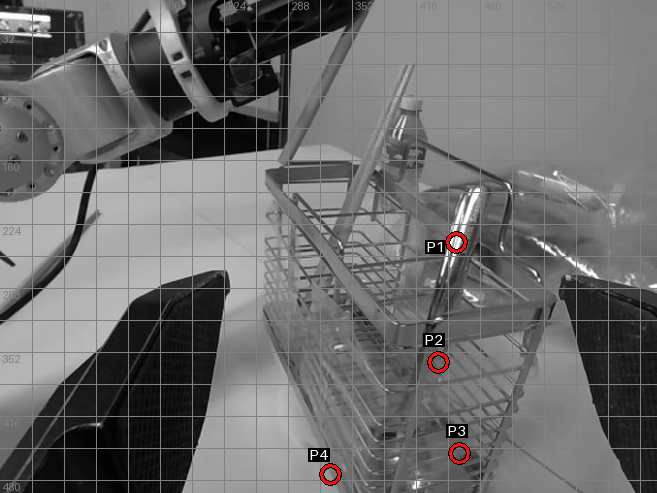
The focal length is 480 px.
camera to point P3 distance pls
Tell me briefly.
Looking through the camera, point P3 is about 10 inches away.

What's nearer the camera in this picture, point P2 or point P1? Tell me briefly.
Of point P2 and point P1, the shallower in depth is point P2.

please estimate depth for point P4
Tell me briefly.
From the lens, point P4 is about 11 inches away.

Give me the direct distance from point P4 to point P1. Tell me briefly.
Measured point to point, point P4 and point P1 are 6 inches apart.

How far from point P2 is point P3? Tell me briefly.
The distance of point P3 from point P2 is about 3 inches.

